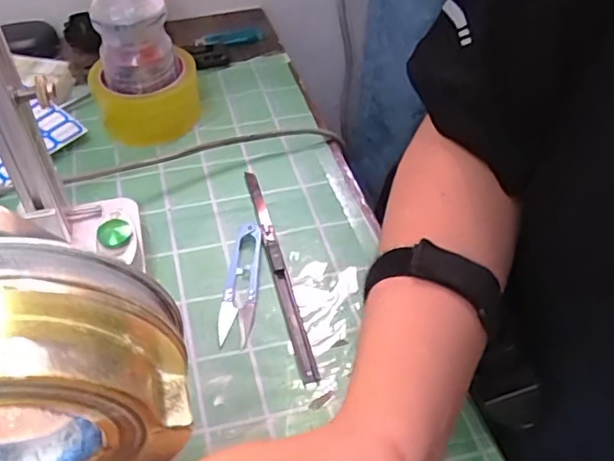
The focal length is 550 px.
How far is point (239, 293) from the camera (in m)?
0.397
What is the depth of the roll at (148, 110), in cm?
51.3
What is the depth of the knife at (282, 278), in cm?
41.2
